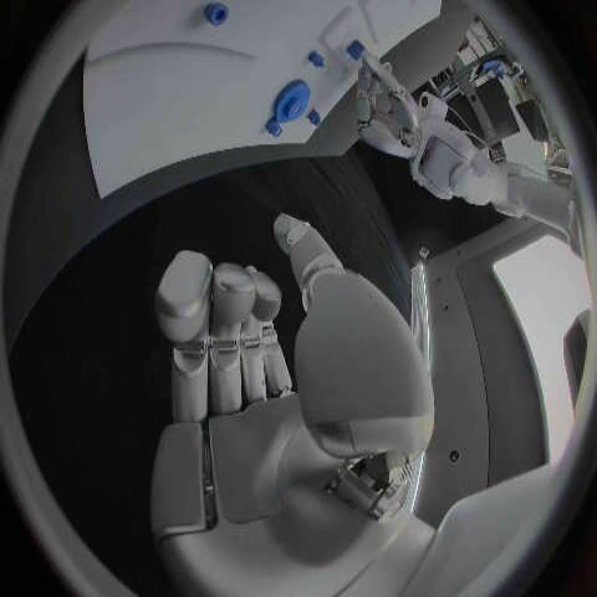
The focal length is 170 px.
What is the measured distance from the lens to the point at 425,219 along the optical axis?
2105 millimetres

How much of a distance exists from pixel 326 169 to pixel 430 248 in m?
2.221

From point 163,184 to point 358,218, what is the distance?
1642mm

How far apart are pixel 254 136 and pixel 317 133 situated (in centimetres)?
22.1

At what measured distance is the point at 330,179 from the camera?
1323mm

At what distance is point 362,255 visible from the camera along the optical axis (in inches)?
53.76

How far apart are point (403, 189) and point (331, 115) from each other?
2.665m

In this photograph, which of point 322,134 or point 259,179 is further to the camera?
point 259,179

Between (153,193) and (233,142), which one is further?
(233,142)

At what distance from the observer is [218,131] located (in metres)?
0.151

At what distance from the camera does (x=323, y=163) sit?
52.76 inches

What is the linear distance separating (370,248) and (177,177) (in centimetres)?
163.1

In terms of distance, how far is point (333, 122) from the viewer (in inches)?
12.98

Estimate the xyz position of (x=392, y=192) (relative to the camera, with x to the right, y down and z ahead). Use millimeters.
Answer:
(1577, -1358, 2212)

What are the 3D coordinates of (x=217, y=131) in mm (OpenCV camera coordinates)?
(-92, -160, 149)

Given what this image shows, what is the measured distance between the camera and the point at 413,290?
2.246 meters

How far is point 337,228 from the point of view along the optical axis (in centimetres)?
120.2

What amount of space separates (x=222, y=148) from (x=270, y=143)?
10.7 cm

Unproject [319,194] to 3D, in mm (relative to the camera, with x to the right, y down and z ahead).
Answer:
(188, -618, 1155)

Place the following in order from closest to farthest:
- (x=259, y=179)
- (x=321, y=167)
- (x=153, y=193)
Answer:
(x=153, y=193)
(x=259, y=179)
(x=321, y=167)

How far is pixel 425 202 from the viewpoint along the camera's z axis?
1998 mm

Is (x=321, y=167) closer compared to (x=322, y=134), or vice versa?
(x=322, y=134)

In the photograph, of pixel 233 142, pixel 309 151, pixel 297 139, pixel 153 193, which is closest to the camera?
pixel 153 193
